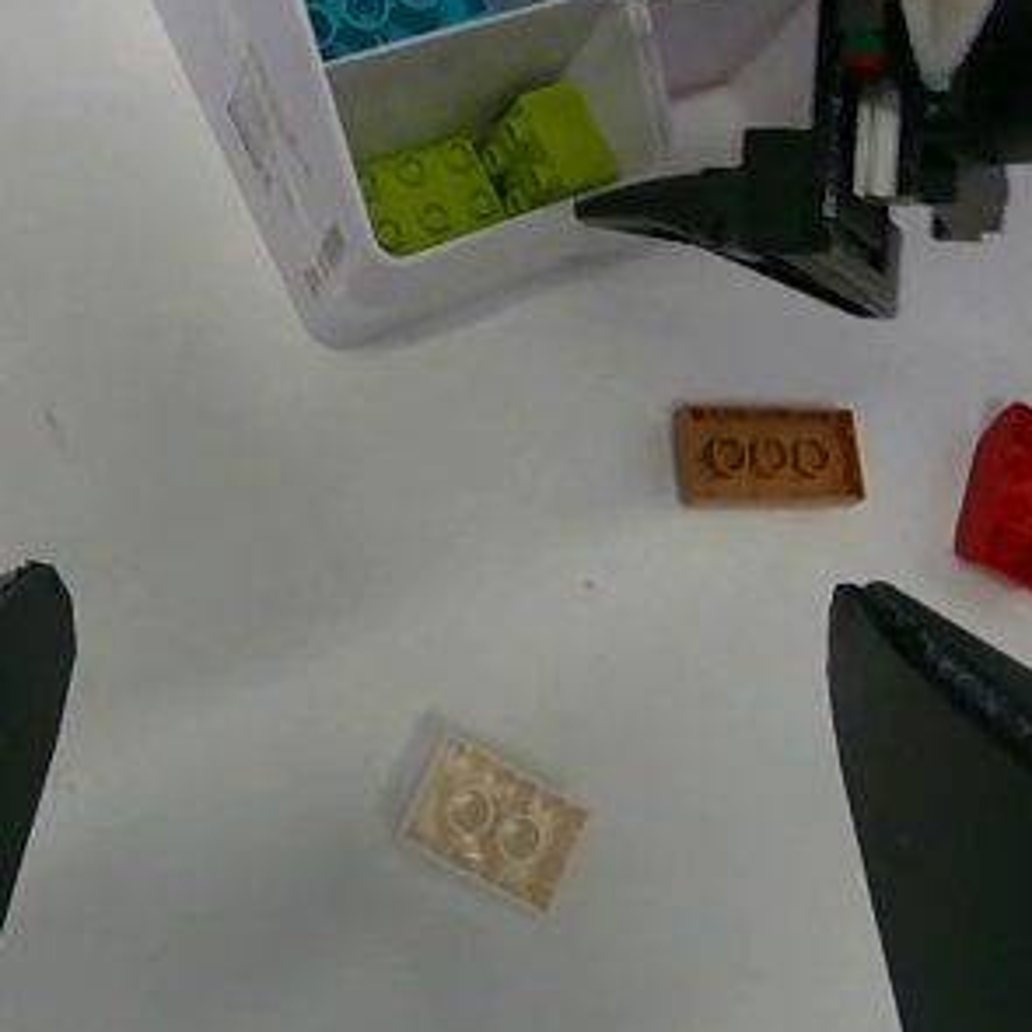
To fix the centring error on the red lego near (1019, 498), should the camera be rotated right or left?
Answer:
Right.
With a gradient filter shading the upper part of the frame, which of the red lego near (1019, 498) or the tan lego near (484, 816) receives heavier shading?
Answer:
The red lego.
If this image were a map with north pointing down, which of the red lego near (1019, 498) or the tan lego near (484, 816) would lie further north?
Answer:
The tan lego.
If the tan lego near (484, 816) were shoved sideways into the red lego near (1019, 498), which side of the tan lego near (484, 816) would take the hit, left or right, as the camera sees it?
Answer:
Right.
